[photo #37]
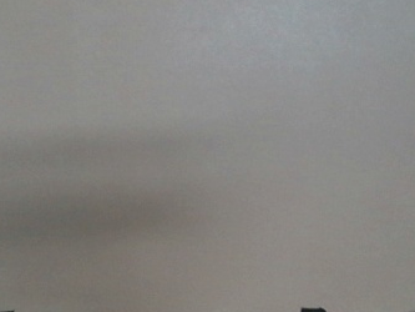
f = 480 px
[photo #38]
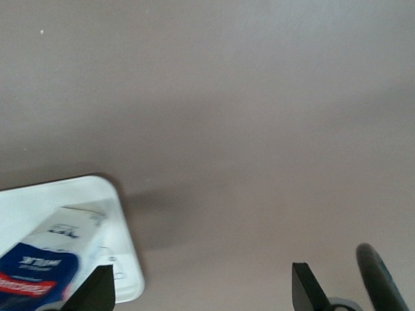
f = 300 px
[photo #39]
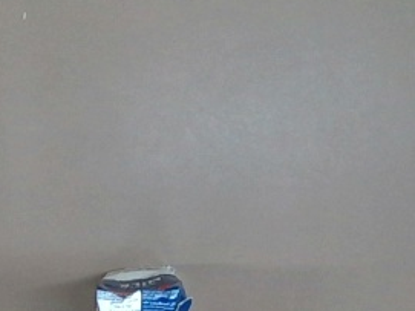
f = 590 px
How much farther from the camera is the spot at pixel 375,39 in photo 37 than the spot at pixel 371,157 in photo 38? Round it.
17 cm
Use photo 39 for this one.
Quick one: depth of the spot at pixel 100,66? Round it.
63 cm
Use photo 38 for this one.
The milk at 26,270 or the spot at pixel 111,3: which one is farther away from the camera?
The spot at pixel 111,3
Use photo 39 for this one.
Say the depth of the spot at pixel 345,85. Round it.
65 cm
